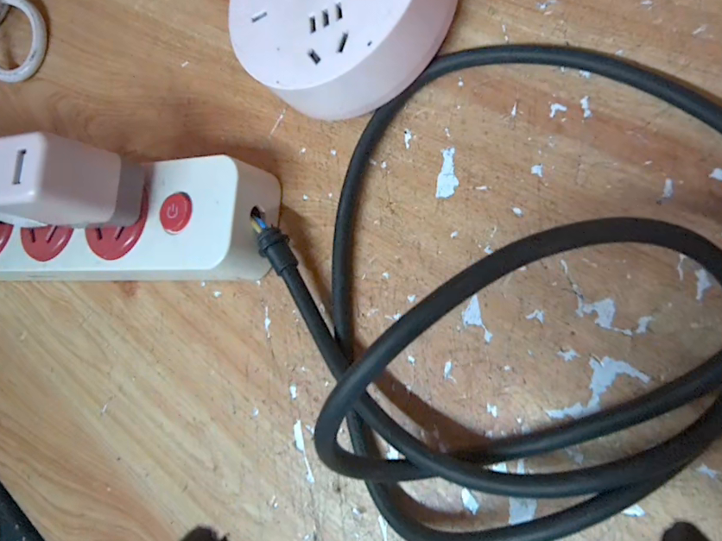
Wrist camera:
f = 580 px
distance from camera to point column 62, row 398? Answer in a sentence.
Answer:
The distance between the camera and point column 62, row 398 comes out to 31.9 cm.
Which would the camera see as farther away: point column 281, row 145 or point column 516, row 107? Answer in a sentence.
Answer:
Between point column 281, row 145 and point column 516, row 107, the object deeper in the scene is point column 281, row 145.
Can you tell how far point column 212, row 130 is from the camera? Answer in a sentence.
Answer:
From the viewpoint of this photo, point column 212, row 130 is 29.9 cm away.
is point column 22, row 142 more distant from the lens than point column 562, row 405
Answer:
Yes.
How far off is point column 590, row 152 from whoever took this picture? Answer in a sentence.
Answer:
In this image, the depth of point column 590, row 152 is roughly 20.2 cm.
how far is point column 562, row 405 from point column 281, row 145 in real life
Answer in a sentence.
Answer:
The distance of point column 281, row 145 from point column 562, row 405 is about 16.5 cm.
